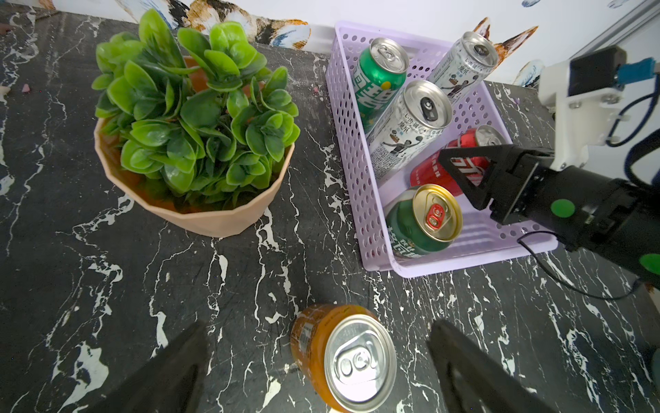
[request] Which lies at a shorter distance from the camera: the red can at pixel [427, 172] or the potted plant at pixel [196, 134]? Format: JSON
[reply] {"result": "potted plant"}
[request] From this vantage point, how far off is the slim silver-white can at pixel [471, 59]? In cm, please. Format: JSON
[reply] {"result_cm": 28}
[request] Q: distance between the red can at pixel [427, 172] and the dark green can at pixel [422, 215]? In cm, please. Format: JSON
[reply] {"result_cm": 13}
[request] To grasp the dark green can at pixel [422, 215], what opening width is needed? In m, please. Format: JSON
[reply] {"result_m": 0.07}
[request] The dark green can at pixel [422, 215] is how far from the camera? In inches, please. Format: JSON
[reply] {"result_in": 9}
